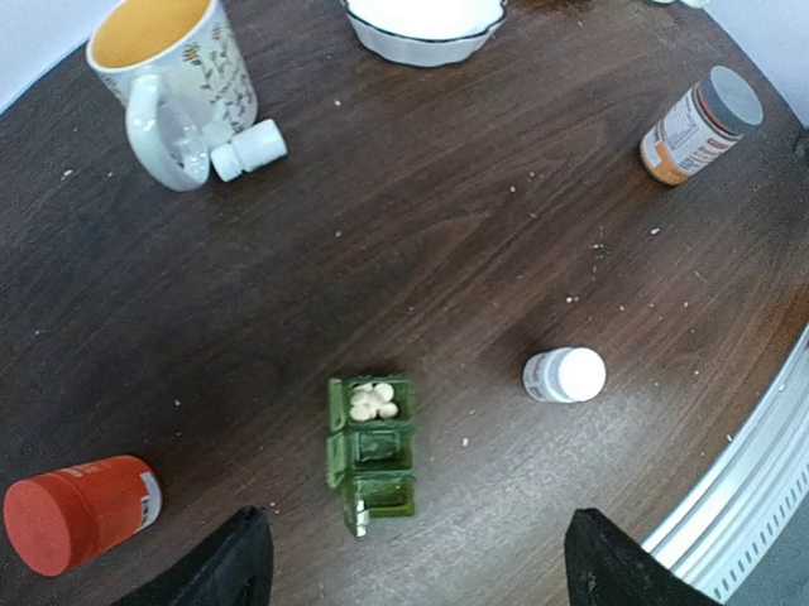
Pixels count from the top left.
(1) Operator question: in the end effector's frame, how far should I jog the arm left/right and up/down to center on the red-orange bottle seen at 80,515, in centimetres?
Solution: left 17.0 / down 6.8
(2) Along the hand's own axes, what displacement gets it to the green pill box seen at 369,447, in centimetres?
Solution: left 3.2 / down 9.6 / forward 13.8
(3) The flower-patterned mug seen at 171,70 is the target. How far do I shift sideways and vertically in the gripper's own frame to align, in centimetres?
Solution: left 13.9 / up 13.5
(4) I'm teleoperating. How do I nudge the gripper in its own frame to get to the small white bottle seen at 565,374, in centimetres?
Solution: right 7.8 / down 3.2 / forward 12.3
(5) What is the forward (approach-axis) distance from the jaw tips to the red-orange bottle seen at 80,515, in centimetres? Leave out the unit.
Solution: 3.2
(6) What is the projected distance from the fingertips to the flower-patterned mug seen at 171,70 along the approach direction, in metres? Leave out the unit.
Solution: 0.158
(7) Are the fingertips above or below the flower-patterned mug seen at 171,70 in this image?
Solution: below
